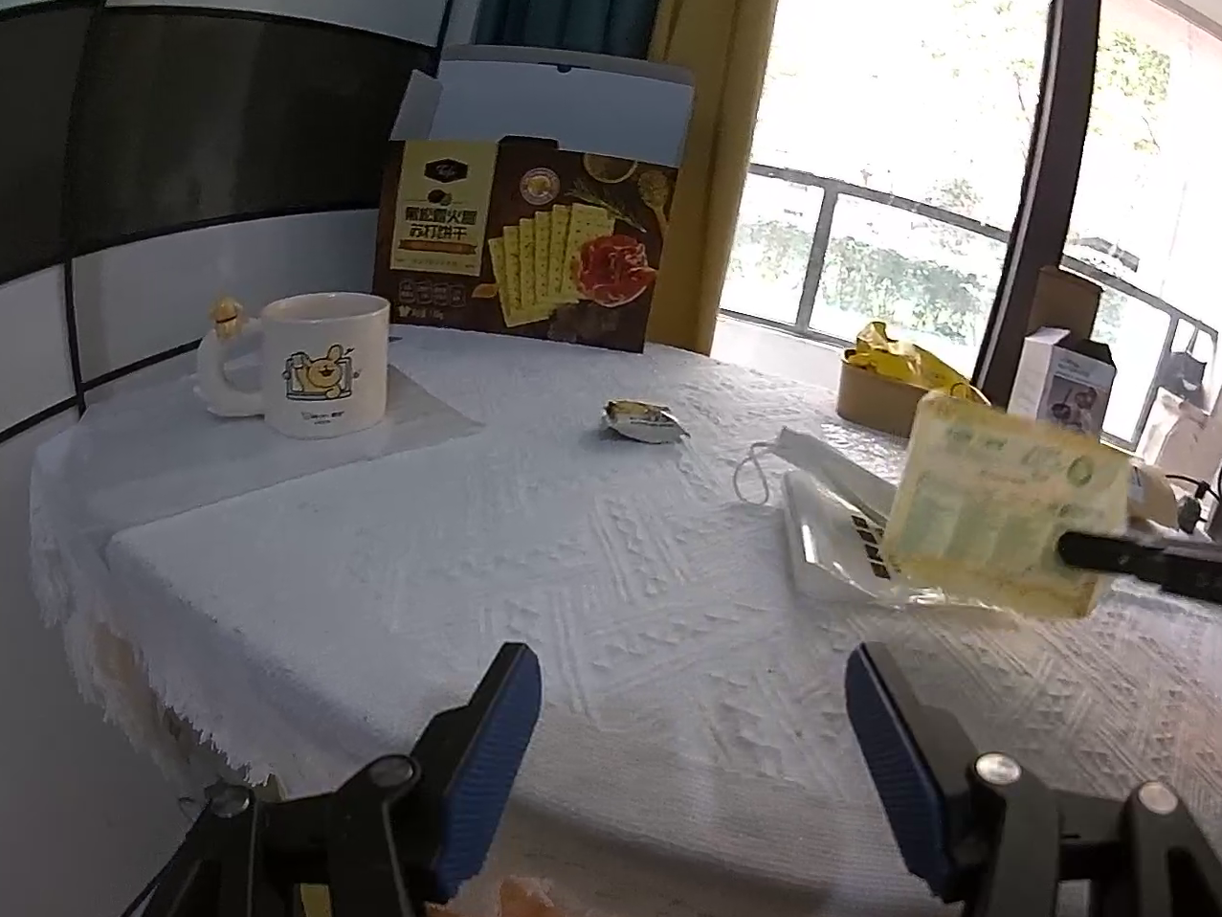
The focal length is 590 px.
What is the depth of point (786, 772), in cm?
19.5
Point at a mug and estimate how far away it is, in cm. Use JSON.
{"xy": [326, 365], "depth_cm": 31.8}
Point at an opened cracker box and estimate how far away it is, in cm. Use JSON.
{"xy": [546, 240], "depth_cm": 57.6}
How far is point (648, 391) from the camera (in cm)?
53.5
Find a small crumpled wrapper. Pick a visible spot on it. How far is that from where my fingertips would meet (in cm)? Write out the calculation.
Where the fingertips would meet: at (688, 653), depth ≈ 13.1 cm
Small crumpled wrapper: at (644, 422), depth ≈ 42.5 cm
Ahead = object depth - fingertip depth = 42.5 - 13.1 = 29.4 cm
Right of the fingertips ≈ -3.3 cm
Down from the fingertips ≈ -9.1 cm
Total distance = sqrt(ahead^2 + right^2 + down^2) = sqrt(29.4^2 + (-3.3)^2 + (-9.1)^2) = 31.0 cm
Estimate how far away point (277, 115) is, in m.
0.429
